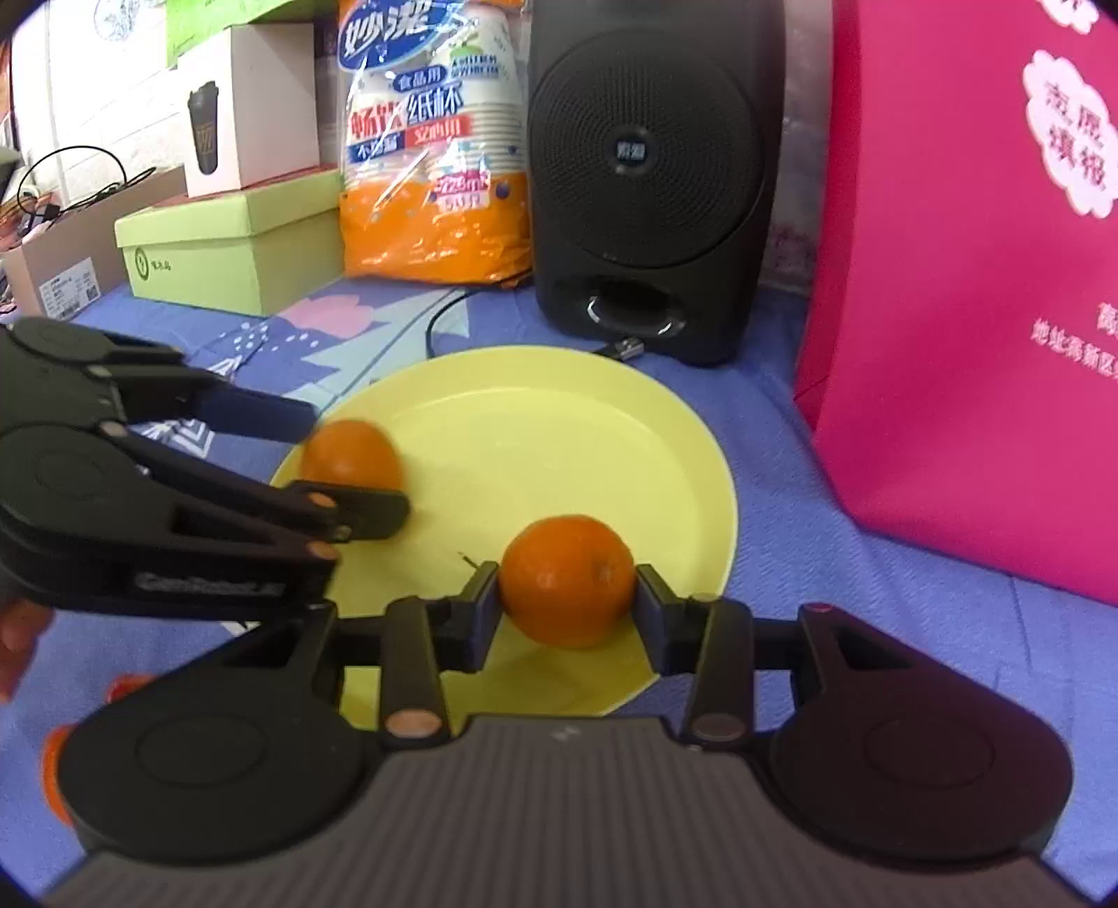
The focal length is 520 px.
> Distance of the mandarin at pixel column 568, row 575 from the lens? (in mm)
119 mm
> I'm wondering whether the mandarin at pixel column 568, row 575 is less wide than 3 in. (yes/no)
yes
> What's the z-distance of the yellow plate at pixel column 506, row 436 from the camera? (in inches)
9.1 in
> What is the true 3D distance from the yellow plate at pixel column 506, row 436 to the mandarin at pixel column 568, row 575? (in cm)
11.9 cm
